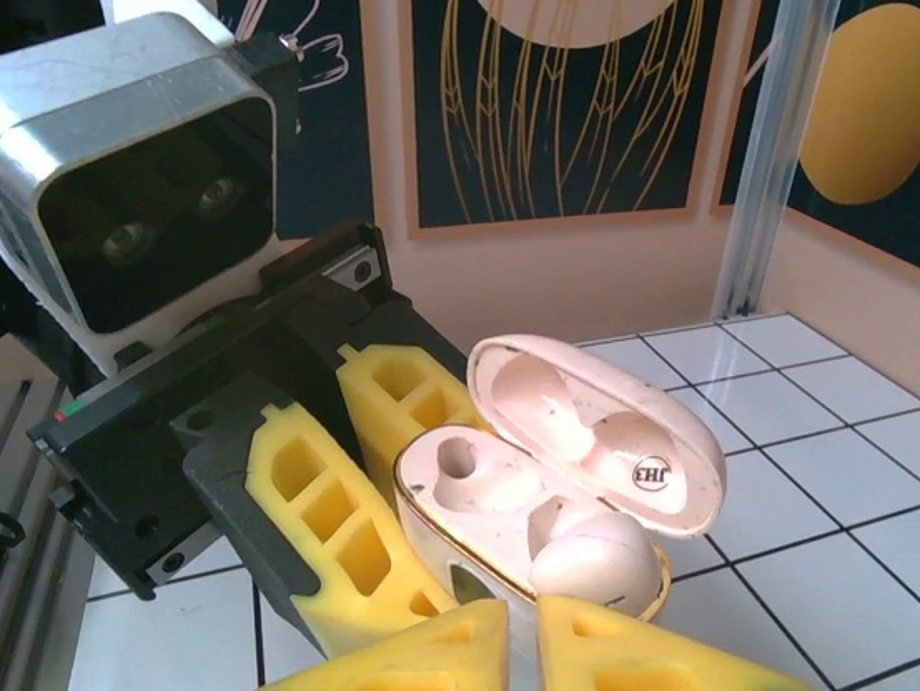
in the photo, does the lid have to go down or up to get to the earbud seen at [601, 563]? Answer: Down.
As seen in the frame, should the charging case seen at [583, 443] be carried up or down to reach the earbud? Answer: Down.
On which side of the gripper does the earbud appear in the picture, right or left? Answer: Right.
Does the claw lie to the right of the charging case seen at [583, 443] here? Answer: No.
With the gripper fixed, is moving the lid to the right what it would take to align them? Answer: No.
